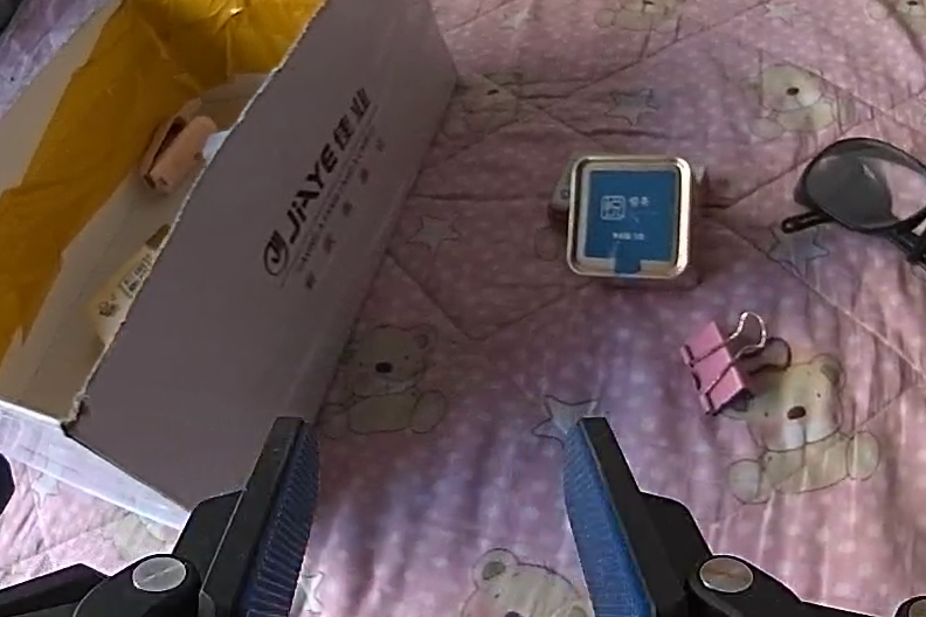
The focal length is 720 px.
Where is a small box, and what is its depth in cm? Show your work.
Pixel: (633, 207)
Endpoints: (627, 279), (634, 156)
Size in pixels = √((634 − 627)² + (279 − 156)²) = 123 px
Actual size ≈ 4.8 cm
Depth = focal length × actual size ÷ size in pixels = 720 × 4.8 ÷ 123 = 28.1 cm
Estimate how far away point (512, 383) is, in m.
0.299
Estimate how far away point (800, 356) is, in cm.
25.9
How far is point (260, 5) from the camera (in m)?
0.439
